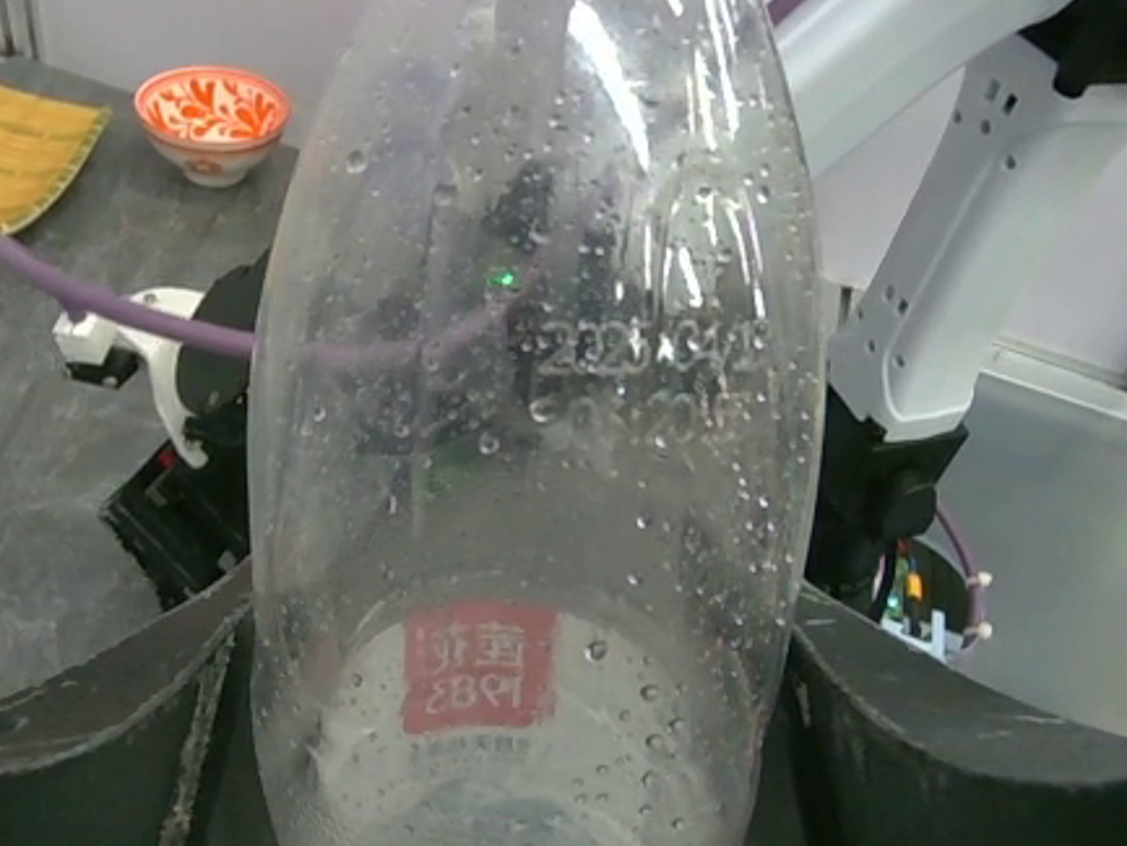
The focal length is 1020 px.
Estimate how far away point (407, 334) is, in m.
0.076
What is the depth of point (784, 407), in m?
0.083
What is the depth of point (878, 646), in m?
0.095
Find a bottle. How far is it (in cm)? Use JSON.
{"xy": [540, 365], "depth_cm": 7.4}
